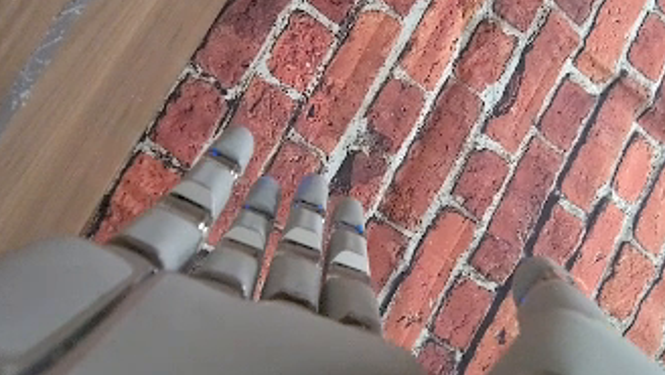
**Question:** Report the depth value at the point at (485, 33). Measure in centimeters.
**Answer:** 58.5 centimeters or so.

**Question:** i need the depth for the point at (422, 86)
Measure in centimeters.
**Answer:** Maybe 57.7 centimeters.

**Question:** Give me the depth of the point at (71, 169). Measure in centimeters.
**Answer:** It's 37.8 centimeters away.

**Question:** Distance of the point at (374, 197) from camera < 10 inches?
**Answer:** No.

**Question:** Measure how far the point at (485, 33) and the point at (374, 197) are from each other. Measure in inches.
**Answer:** roughly 9.8 inches

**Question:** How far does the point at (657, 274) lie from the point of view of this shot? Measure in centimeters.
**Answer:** I'd say 63.7 centimeters.

